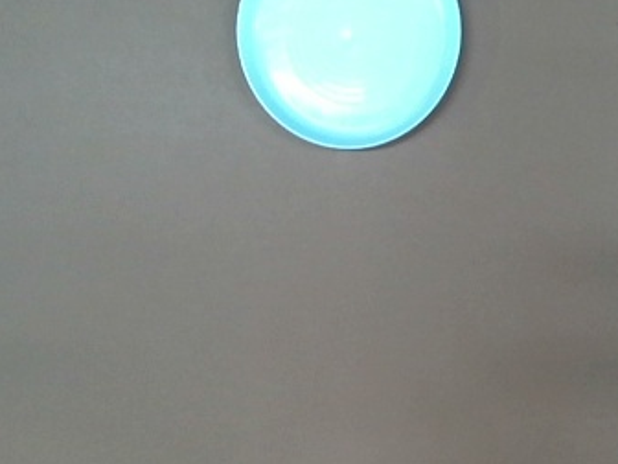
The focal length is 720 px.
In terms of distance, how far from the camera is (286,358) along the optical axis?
661mm

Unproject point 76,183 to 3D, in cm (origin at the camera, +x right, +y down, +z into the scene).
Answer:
(-20.5, -4.2, 68.1)

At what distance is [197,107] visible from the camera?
0.653 m

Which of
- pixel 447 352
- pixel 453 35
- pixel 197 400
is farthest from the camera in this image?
pixel 197 400

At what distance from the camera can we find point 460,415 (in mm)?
635

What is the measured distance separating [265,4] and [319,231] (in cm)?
19.3

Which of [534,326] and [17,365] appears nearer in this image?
[534,326]

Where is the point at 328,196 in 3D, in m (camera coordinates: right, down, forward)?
(0.019, -0.031, 0.639)

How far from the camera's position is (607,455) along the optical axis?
612 mm

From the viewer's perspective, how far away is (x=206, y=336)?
673 millimetres

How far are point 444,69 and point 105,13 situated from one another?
295 mm

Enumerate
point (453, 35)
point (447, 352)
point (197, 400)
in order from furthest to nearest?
point (197, 400)
point (447, 352)
point (453, 35)

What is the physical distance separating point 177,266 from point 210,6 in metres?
0.226

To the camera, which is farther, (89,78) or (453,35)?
(89,78)

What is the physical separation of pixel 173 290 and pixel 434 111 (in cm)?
28.5

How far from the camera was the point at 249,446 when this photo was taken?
0.677 m

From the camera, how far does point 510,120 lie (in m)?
0.602

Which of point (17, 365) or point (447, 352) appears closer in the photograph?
point (447, 352)

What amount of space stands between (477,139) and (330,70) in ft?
0.450

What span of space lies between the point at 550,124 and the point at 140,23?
362mm

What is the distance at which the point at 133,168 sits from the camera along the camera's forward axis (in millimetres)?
670

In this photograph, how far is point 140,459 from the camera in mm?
699

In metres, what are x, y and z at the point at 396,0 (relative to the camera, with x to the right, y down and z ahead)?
(0.074, -0.190, 0.604)
